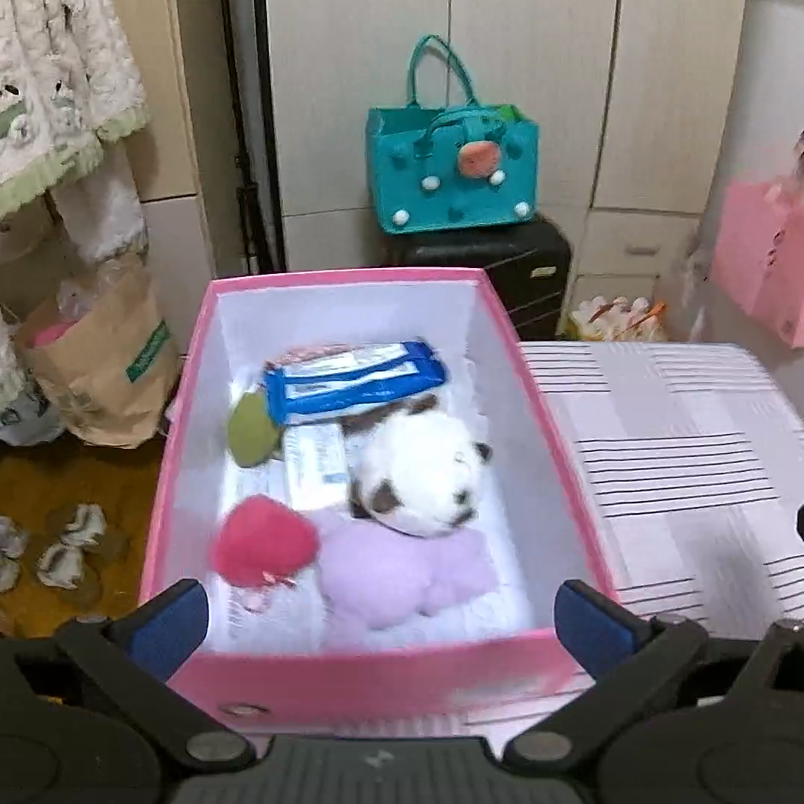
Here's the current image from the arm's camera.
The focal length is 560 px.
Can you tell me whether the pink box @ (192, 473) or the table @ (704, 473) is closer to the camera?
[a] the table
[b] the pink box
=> [b]
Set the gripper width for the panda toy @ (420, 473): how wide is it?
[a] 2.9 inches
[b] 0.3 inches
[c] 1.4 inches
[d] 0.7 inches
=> [a]
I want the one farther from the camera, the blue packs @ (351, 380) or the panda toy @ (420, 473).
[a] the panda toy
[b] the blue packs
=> [b]
